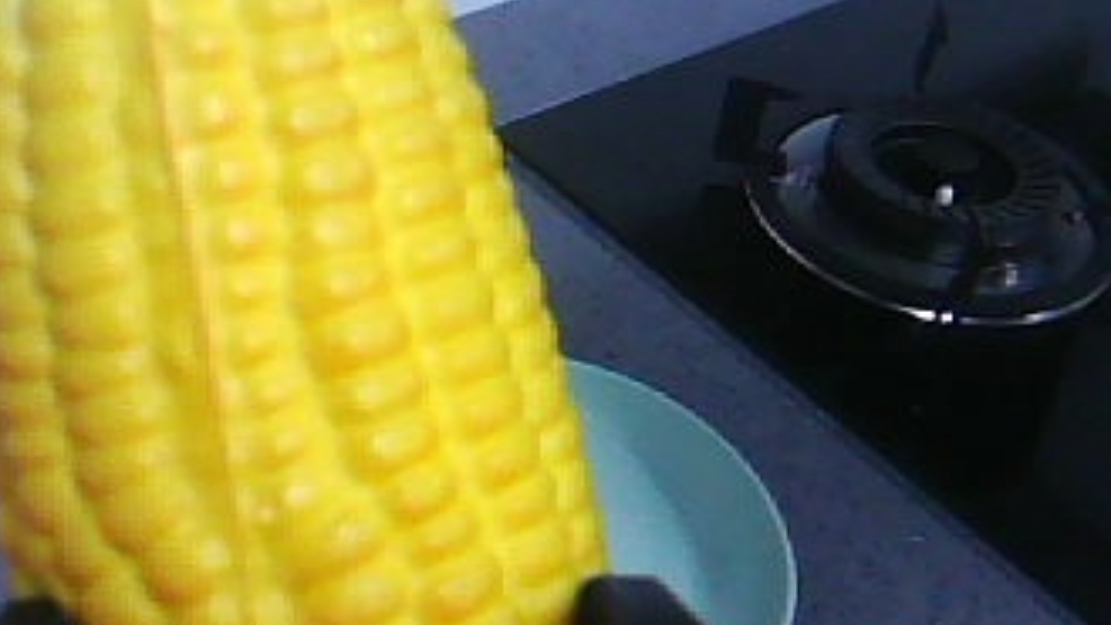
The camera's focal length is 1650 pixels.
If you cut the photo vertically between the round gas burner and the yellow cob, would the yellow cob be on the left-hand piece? yes
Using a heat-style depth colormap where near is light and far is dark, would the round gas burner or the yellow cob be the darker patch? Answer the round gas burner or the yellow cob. the round gas burner
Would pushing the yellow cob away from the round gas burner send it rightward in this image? no
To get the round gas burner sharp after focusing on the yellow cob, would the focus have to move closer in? no
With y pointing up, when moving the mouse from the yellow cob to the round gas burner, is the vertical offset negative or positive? positive
